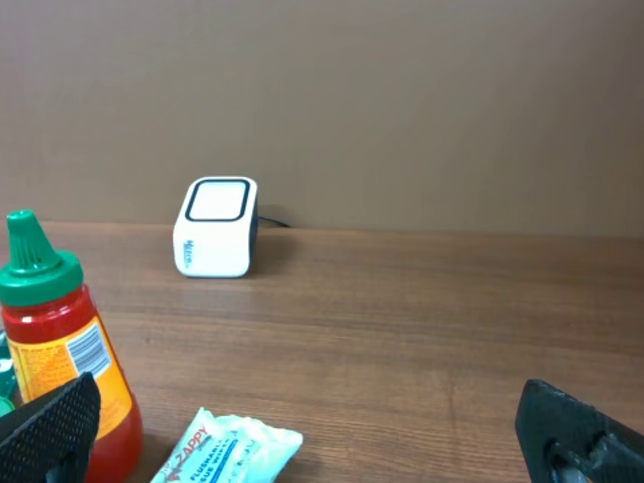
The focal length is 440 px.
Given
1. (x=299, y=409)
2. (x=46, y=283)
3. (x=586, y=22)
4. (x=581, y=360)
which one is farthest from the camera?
(x=586, y=22)

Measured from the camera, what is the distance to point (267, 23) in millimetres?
531

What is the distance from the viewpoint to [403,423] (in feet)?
1.05

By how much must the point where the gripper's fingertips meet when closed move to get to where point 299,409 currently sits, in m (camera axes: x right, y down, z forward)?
(-0.014, 0.094, 0.238)

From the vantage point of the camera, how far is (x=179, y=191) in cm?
63.7

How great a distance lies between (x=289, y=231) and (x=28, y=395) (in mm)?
427

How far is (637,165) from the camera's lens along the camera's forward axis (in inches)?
22.22

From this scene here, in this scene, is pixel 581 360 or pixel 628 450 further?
pixel 581 360

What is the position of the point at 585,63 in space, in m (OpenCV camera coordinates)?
(0.312, -0.210, 0.519)

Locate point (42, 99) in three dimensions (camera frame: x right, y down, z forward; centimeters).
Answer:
(-39.5, -20.0, 59.6)

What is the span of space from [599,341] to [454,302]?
133mm

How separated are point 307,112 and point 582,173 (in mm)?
369

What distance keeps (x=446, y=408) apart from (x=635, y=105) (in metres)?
0.46

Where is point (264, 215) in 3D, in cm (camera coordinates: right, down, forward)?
(-8.4, -3.9, 64.3)

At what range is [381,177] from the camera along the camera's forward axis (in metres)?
0.60

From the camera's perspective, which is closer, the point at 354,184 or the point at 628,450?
the point at 628,450

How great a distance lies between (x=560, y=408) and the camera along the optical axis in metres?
0.08

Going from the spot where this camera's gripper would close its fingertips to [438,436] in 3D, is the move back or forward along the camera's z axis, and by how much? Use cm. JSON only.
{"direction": "forward", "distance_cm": 21.6}

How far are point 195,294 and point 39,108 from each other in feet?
1.25

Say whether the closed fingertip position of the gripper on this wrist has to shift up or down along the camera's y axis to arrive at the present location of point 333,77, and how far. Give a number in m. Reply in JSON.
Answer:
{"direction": "up", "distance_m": 0.243}

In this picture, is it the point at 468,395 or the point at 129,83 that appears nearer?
the point at 468,395

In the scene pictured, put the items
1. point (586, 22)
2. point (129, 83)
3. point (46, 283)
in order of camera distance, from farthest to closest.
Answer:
point (129, 83) > point (586, 22) > point (46, 283)

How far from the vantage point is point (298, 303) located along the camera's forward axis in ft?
1.53

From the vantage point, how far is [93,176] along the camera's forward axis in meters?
0.64

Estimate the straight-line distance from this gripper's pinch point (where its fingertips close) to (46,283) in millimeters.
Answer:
180

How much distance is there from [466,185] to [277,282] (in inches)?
11.49

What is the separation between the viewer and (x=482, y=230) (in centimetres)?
62.2
